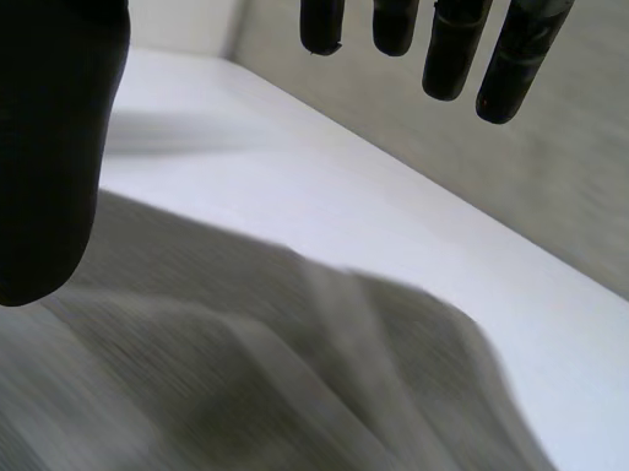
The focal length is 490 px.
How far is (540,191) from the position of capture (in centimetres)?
62.9

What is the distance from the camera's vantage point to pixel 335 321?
1.122ft

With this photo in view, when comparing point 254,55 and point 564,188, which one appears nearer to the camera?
point 564,188

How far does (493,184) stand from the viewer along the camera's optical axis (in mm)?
665

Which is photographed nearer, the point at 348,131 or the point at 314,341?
the point at 314,341

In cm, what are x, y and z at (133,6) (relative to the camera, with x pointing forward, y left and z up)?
(72.9, 28.3, 35.6)

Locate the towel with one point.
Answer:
(221, 409)

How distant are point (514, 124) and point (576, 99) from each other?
7.7 cm

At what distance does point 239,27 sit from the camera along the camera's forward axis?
0.904m

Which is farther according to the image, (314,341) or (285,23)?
(285,23)

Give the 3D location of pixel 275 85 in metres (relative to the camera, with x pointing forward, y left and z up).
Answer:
(0.875, 0.072, 0.275)

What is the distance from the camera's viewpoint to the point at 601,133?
57.6cm

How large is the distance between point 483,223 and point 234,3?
0.601 meters

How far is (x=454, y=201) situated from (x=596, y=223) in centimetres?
17.3

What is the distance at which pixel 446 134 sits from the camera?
0.693 metres

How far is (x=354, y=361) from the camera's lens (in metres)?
0.316

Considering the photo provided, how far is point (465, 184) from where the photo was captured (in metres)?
0.688

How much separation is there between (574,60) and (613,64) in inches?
1.65
